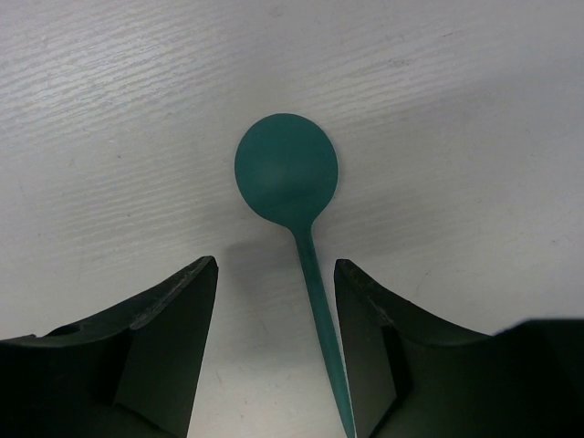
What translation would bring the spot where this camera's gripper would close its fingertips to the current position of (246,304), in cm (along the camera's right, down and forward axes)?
(-1.4, 2.0, 1.8)

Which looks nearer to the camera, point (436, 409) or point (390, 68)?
point (436, 409)

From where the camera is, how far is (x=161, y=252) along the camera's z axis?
0.157 m

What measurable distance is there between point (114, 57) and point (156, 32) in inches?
0.73

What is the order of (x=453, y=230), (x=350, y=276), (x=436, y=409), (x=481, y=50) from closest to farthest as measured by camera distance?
(x=436, y=409)
(x=350, y=276)
(x=481, y=50)
(x=453, y=230)

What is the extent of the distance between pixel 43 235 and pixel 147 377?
10.7cm

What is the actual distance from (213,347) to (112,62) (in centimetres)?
13.1

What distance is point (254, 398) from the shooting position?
0.602 feet

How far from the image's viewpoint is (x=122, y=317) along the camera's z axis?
0.275ft

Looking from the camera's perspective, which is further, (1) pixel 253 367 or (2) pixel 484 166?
(1) pixel 253 367

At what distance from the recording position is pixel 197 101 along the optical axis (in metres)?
0.140

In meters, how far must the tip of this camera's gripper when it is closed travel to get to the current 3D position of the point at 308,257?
0.017

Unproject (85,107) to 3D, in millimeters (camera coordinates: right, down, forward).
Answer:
(-79, -46, 138)

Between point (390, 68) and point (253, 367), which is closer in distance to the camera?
point (390, 68)

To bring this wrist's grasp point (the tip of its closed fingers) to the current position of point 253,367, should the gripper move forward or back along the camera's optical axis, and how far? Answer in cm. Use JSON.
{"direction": "forward", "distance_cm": 2.8}

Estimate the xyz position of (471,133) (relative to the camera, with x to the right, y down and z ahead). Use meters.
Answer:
(0.077, -0.039, 0.150)

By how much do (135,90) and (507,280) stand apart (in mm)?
187

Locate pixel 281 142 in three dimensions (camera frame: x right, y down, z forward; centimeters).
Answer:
(-0.3, -3.2, 14.0)

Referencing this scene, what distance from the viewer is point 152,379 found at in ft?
0.271

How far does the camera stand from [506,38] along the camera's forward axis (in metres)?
0.140

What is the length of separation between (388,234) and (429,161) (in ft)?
0.120

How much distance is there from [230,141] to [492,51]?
111 mm

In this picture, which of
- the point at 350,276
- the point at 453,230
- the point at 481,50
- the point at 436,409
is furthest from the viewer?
the point at 453,230

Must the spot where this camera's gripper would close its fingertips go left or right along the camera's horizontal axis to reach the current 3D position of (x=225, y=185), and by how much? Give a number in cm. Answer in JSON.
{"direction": "left", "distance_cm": 2.1}

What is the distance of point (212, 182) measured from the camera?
5.88 inches

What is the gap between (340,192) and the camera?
15.4 centimetres

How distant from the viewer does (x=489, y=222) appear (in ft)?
0.533
